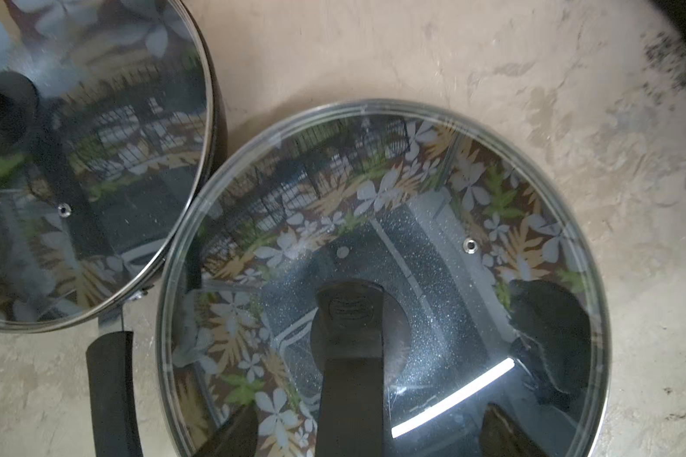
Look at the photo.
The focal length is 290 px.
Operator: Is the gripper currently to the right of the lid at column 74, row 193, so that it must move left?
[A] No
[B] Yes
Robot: [B]
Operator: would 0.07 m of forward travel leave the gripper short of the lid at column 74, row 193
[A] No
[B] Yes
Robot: [B]
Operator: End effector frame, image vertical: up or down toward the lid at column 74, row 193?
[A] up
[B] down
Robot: [A]
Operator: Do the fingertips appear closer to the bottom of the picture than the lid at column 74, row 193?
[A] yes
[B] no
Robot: [A]
